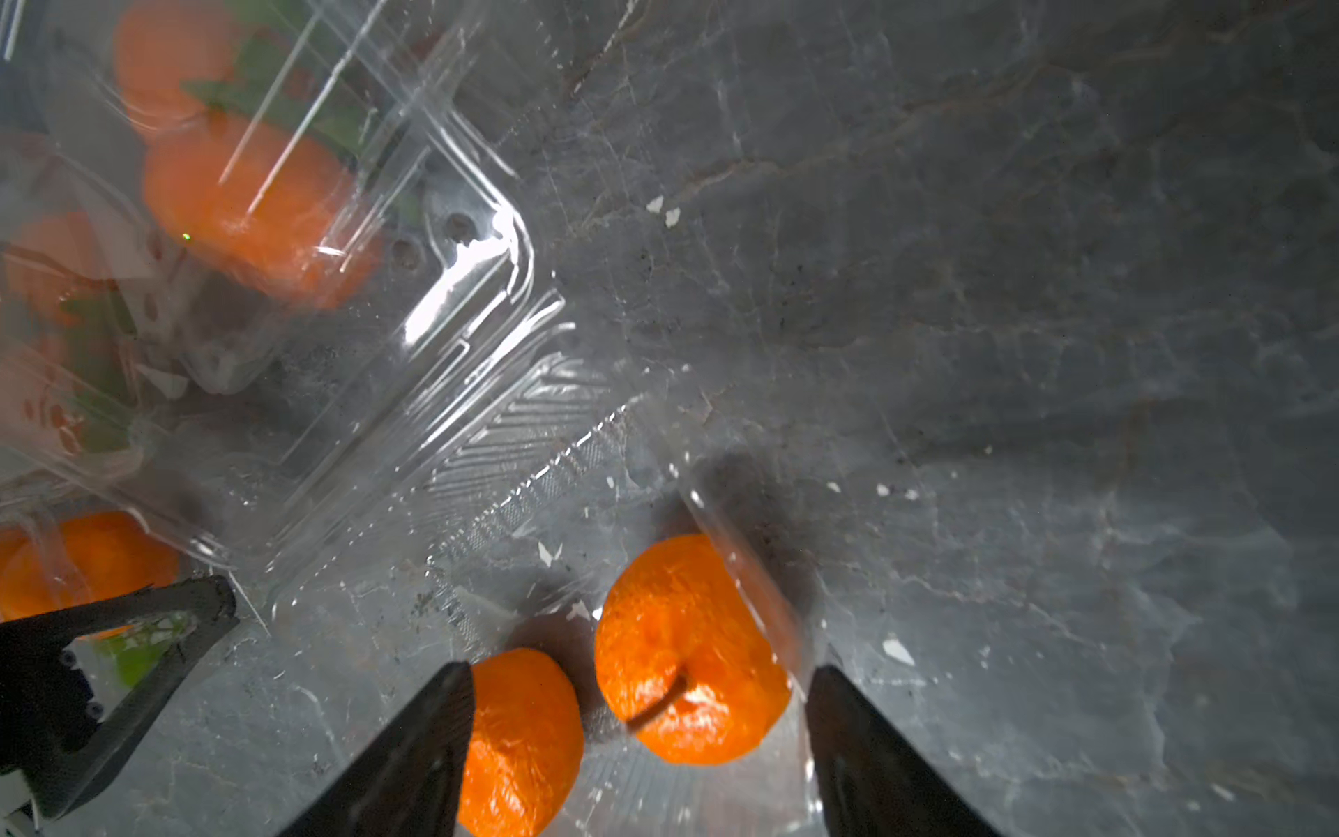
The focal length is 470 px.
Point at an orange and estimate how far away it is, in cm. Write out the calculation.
Position in the image: (676, 629)
Edges: (607, 702), (752, 619)
Size in the image = √((752 - 607)² + (702 - 619)²) = 167 px
Actual size ≈ 4.7 cm
Distance = focal length · actual size / size in the image = 470 · 4.7 / 167 = 13.2 cm
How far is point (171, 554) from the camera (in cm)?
27.4
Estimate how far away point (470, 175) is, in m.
0.18
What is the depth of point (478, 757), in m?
0.15
